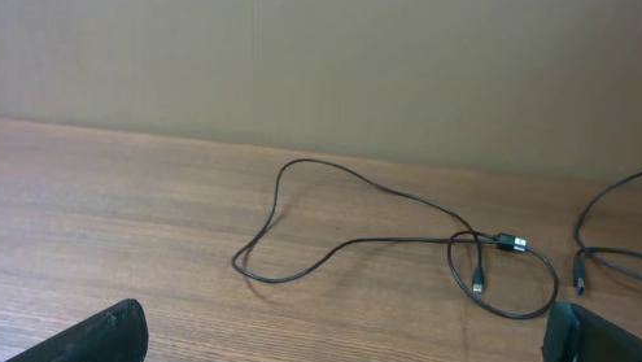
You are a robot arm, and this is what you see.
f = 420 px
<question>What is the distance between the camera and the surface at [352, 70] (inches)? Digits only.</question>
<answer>24</answer>
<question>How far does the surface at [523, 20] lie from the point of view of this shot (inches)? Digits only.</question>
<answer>21</answer>
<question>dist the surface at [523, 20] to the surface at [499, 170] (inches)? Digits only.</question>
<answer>9</answer>
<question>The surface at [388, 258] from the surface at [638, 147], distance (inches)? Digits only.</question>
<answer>17</answer>
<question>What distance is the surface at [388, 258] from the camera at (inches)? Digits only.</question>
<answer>17</answer>
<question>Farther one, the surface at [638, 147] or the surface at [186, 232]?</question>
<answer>surface at [638, 147]</answer>
